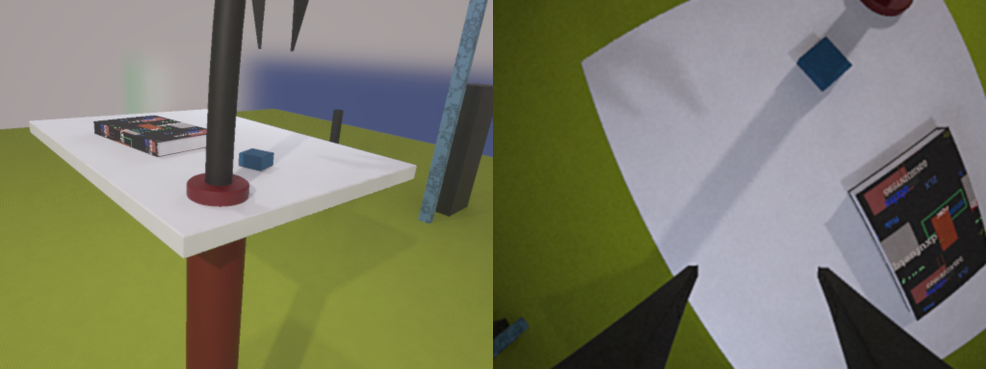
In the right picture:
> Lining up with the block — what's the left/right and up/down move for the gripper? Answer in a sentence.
For the TCP to aim directly at the block, the required in-plane correction is 2.9 inches right and 6.2 inches up.
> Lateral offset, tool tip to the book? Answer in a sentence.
The TCP must translate sideways to align with the book, by 8.6 inches right.
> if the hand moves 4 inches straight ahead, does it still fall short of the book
yep
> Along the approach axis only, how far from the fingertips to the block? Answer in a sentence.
The forward distance from the fingertips along the approach axis to the block is 7.1 inches.
